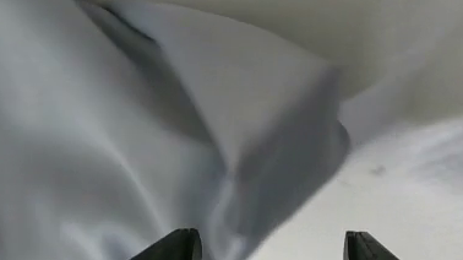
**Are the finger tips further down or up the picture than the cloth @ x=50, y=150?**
down

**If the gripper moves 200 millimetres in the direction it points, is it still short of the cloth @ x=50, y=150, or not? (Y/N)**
N

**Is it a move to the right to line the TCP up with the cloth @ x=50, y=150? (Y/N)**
N

